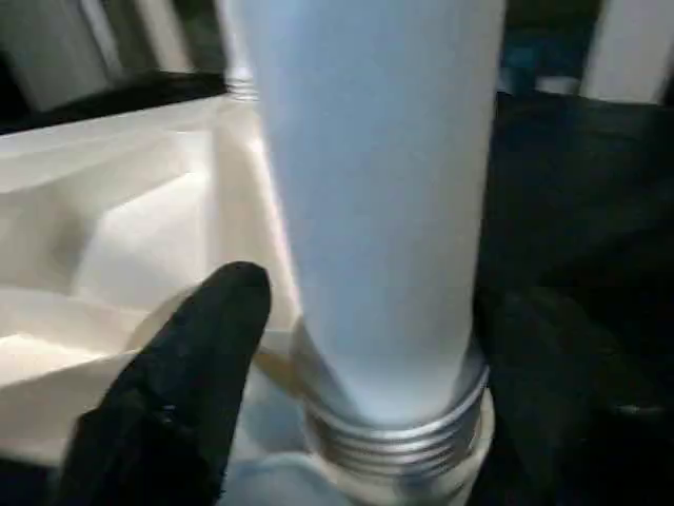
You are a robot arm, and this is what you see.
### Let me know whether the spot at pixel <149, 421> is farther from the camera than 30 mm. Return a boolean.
true

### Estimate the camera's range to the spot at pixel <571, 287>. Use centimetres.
around 18.7 cm

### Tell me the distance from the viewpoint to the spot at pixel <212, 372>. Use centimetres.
around 7.0 cm

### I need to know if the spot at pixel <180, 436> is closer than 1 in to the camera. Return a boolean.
false

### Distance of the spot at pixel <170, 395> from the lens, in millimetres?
around 61 mm

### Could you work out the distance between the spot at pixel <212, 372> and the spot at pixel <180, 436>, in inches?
around 0.5 in

